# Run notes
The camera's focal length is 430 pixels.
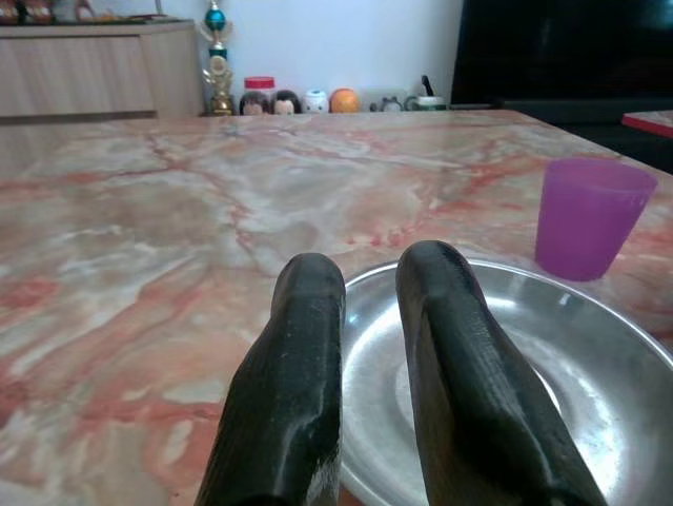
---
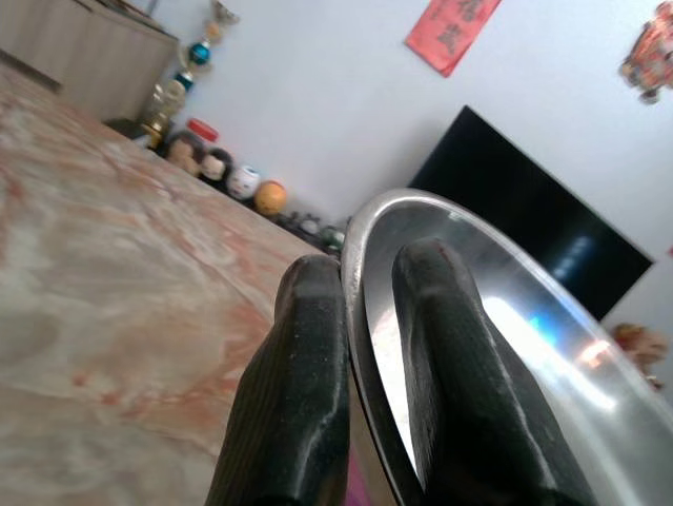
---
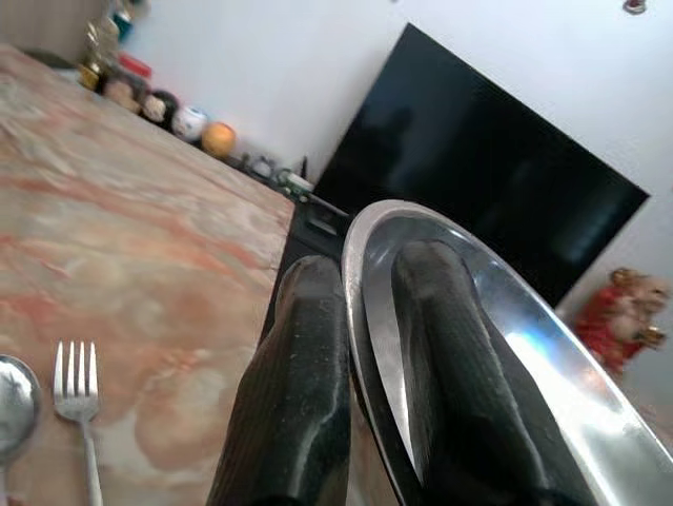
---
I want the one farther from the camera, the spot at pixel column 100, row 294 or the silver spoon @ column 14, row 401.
the spot at pixel column 100, row 294
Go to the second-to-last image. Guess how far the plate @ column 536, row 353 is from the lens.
about 8.4 inches
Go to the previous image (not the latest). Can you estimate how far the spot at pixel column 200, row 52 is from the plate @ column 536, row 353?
about 54.8 inches
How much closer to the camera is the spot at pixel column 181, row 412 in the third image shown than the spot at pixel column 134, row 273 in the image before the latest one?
5.3 inches
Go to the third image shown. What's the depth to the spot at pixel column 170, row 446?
about 10.6 inches
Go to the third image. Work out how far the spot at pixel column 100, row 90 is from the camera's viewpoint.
about 51.5 inches
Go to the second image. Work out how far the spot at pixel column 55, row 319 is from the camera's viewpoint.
about 12.5 inches
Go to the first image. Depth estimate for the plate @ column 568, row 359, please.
about 10.0 inches
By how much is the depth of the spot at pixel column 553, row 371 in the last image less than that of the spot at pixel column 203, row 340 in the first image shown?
2.6 inches
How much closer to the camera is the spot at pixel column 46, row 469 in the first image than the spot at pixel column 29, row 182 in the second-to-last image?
10.1 inches
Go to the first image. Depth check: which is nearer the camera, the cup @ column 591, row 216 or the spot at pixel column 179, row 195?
the cup @ column 591, row 216
